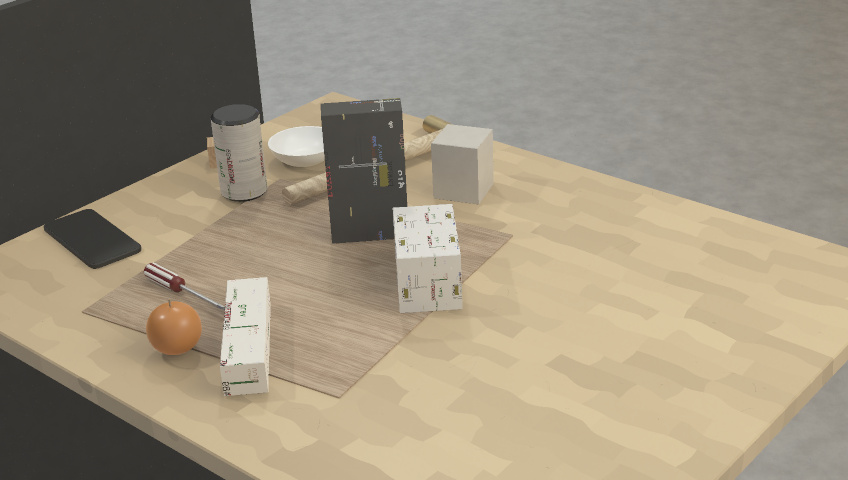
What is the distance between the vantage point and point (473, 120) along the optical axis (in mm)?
4150

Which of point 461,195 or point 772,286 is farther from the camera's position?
point 461,195

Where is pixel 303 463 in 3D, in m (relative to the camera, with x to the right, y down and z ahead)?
(-0.121, 0.224, 1.294)

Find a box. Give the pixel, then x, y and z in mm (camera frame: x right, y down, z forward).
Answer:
(246, 337), at (-195, 107, 1423)

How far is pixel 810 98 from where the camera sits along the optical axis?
4189 millimetres

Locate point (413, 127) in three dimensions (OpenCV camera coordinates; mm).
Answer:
(-16, -174, 2002)

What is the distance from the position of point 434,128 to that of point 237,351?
0.66m

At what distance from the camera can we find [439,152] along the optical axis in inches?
68.86

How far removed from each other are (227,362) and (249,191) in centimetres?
45.6

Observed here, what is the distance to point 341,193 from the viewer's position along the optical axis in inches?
64.90

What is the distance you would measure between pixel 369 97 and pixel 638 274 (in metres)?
2.85

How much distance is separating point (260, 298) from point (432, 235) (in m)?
0.22

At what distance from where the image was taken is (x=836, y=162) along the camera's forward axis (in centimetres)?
377.5

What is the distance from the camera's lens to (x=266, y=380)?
1.39m

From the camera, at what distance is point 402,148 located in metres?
1.62

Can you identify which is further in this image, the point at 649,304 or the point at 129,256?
the point at 129,256

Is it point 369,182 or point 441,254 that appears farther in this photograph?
point 369,182

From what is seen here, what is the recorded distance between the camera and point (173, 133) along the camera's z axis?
215.9cm
